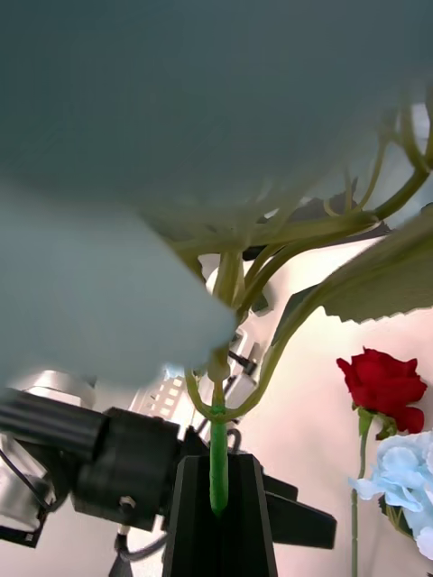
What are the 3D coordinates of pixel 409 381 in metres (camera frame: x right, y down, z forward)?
(0.201, 0.093, 0.356)

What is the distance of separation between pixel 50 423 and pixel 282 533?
0.635 ft

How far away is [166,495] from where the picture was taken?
272 mm

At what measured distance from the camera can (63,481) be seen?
275mm

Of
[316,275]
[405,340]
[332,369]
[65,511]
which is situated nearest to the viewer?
[405,340]

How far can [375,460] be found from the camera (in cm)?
37.5

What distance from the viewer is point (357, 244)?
0.560 m

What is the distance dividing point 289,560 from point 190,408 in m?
0.416

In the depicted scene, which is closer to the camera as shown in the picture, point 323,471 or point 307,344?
point 323,471

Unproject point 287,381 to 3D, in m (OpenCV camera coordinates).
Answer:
(0.119, 0.146, 0.563)

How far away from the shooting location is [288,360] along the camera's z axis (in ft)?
1.920

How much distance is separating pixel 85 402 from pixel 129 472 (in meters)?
0.093

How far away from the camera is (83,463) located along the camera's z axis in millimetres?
276

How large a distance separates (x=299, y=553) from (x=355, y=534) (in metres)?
0.084

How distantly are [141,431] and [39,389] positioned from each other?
0.332ft

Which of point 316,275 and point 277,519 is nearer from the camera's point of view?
point 277,519

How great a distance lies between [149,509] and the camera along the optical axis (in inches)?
10.64

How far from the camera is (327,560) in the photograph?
1.218ft

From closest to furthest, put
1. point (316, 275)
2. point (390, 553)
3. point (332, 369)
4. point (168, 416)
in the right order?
point (390, 553)
point (332, 369)
point (316, 275)
point (168, 416)

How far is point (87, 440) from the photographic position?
0.273m

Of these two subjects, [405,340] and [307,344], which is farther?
[307,344]

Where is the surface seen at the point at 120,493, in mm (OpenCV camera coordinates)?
(-70, 157, 270)

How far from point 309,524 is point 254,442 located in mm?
312
